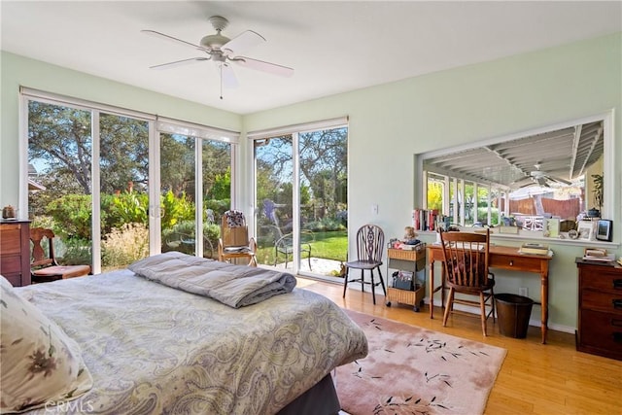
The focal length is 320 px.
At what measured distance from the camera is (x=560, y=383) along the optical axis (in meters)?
2.09

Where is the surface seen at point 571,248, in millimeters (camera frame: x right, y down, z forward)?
(2300, 360, 2861)

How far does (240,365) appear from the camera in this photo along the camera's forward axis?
1200mm

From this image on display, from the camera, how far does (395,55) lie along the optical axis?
3.08m

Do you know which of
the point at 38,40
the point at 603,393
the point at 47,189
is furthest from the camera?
the point at 47,189

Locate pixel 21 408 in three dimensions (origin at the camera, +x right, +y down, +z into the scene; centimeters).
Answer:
(-73, 51, 82)

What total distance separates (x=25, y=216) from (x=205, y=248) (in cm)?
213

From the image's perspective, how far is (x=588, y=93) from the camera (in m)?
2.76

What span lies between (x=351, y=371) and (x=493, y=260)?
64.0 inches

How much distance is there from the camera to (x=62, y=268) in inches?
127

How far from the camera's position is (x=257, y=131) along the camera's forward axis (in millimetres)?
5164

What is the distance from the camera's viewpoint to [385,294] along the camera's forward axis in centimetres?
387

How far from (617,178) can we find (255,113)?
4.43 metres

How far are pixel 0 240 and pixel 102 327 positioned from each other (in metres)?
2.12

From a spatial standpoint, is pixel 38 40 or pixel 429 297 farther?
pixel 429 297

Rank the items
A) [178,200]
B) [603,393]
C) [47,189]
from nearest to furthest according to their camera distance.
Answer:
[603,393] < [47,189] < [178,200]

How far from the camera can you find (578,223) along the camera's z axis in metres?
2.87

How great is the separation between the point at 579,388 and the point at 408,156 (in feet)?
8.15

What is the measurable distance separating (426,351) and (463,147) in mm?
2116

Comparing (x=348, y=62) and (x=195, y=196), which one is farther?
(x=195, y=196)

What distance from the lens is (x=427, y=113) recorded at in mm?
3586

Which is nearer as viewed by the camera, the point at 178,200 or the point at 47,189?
the point at 47,189

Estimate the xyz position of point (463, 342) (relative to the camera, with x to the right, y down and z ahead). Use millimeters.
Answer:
(1241, 1102, 2648)
